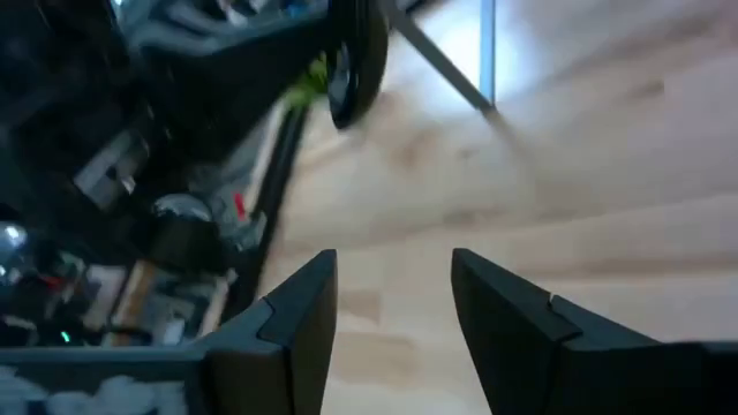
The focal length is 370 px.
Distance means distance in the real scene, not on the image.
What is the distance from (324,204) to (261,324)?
0.467 metres

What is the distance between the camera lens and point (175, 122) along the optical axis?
0.159m

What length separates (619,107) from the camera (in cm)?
26.3

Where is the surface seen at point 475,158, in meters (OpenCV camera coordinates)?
(0.100, -0.042, 0.347)

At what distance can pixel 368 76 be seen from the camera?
151 mm

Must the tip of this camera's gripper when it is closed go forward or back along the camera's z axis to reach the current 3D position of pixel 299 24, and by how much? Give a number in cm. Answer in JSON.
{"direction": "forward", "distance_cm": 4.4}

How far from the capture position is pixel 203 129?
16.2 centimetres

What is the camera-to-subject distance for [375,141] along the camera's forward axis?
1.616 feet

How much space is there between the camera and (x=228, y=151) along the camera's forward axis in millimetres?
170

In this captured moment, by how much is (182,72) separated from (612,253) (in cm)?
25.4

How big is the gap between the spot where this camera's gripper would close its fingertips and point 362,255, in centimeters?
31.2

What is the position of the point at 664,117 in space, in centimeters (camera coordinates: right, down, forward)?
(19.0, -5.6, 23.8)

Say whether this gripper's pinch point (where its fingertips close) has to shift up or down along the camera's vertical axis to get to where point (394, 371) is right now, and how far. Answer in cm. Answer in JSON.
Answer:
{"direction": "down", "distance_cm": 12.5}

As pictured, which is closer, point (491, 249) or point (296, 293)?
point (296, 293)

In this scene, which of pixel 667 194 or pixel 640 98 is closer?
pixel 667 194

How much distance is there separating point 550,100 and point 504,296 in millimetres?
283

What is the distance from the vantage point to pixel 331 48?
0.529ft

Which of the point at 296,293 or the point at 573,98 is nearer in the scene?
the point at 296,293

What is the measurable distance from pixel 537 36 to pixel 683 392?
37.7 centimetres

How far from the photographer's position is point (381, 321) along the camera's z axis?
357 mm

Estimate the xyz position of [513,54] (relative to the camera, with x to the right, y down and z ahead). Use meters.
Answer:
(0.142, -0.145, 0.362)

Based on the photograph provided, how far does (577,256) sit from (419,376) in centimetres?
15.2

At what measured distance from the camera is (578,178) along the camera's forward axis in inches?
10.47

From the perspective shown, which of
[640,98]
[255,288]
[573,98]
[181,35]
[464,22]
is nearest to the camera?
[181,35]

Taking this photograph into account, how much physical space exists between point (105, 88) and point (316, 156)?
1.509 ft

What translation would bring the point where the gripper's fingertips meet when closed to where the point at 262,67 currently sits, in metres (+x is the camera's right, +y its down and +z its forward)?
(-0.055, -0.076, 0.049)

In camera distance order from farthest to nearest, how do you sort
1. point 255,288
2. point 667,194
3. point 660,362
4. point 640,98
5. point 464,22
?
1. point 255,288
2. point 464,22
3. point 640,98
4. point 667,194
5. point 660,362
